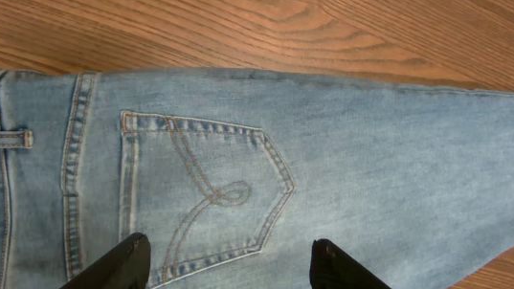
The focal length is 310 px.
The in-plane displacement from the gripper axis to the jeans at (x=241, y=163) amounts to 8 mm right and 67 mm down.
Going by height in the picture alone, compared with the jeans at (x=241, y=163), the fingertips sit lower.
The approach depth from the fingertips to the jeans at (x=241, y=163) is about 169 mm.
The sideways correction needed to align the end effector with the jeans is 8 mm right.
